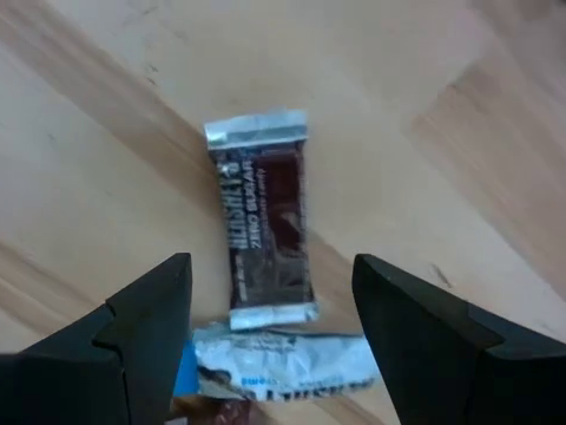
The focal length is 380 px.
Determine the distance from the surface at column 452, row 217 to the surface at column 440, row 214.
0.5 cm
Could you check if the surface at column 214, row 111 is closer to the camera than 7 cm?
(A) Yes
(B) No
(B) No
How much is the distance from the surface at column 508, row 241 to the surface at column 214, row 111?
(A) 25.0 cm
(B) 11.7 cm
(C) 53.3 cm
(B) 11.7 cm
How far away from the viewer does the surface at column 508, row 241 sit?
(A) 9.1 cm
(B) 5.5 cm
(C) 15.0 cm
(C) 15.0 cm
How far away does the surface at column 440, row 214 sit from the point where this was shot?
(A) 20.5 cm
(B) 14.3 cm
(C) 29.3 cm
(B) 14.3 cm
depth of the surface at column 494, row 110
(A) 13.3 cm
(B) 21.5 cm
(A) 13.3 cm
Distance from camera: which is greater, the surface at column 452, row 217 or the surface at column 150, row 371?
(A) the surface at column 452, row 217
(B) the surface at column 150, row 371
(A) the surface at column 452, row 217
Using depth, how far is the surface at column 150, row 371 from the surface at column 494, row 110?
(A) 6.9 cm
(B) 13.1 cm
(B) 13.1 cm
